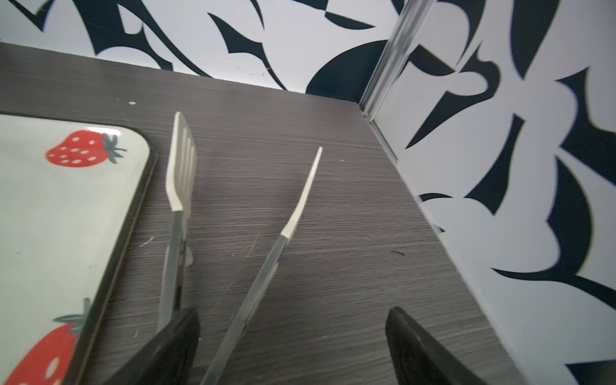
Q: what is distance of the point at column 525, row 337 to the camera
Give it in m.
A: That's 0.243 m.
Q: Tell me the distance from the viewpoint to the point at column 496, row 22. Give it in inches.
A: The camera is 10.8 in from the point at column 496, row 22.
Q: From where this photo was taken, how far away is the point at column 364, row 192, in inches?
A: Roughly 12.0 in from the viewpoint.
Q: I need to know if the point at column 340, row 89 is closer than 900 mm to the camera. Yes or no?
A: Yes.
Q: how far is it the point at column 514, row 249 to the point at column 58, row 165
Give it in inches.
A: The distance is about 19.7 in.
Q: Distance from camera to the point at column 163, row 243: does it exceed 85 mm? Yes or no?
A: Yes.
